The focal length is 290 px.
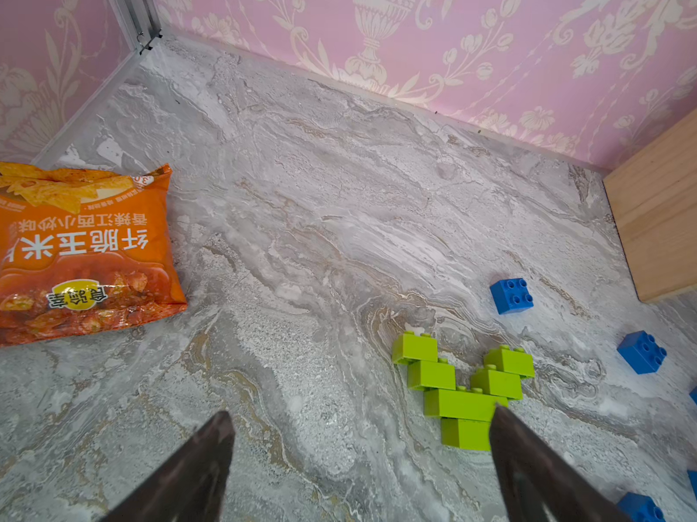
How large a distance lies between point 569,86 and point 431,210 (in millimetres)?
278

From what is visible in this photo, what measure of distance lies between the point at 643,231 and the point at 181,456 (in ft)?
1.76

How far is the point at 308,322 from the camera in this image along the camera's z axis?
278 millimetres

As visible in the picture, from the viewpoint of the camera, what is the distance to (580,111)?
0.43 m

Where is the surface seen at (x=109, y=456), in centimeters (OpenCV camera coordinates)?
(-16.6, 12.8, 21.6)

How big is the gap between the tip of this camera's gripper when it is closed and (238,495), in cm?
18.4

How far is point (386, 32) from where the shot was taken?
1.293 feet

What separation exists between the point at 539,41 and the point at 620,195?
24.3cm

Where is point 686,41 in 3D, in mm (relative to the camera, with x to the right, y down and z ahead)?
(414, -252, 333)

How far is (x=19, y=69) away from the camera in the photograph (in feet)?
1.03

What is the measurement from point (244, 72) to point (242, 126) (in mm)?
96

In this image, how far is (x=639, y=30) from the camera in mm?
335

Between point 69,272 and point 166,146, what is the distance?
16.7 cm

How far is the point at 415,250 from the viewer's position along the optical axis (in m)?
0.33

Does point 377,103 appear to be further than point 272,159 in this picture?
Yes

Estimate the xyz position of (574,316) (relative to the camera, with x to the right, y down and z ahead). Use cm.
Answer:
(26.8, 6.1, 33.5)

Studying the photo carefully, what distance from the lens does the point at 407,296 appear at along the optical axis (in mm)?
308

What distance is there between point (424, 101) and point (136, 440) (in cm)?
51.5

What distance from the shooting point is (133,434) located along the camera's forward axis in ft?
0.73

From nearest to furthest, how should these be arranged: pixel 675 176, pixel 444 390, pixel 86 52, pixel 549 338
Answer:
pixel 444 390, pixel 549 338, pixel 675 176, pixel 86 52

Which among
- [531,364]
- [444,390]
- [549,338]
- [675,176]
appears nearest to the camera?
[444,390]

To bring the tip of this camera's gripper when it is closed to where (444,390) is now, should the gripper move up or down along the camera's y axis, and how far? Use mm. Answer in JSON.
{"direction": "down", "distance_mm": 53}

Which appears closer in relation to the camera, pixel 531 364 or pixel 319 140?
pixel 531 364

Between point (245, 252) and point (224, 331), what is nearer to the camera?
point (224, 331)

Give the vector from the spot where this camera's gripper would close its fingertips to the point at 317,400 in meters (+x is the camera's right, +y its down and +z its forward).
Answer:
(-0.031, 0.062, 0.157)

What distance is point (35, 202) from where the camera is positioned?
0.23 meters

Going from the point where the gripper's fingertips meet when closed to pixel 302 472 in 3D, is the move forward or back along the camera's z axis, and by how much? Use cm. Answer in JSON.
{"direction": "forward", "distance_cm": 13.4}
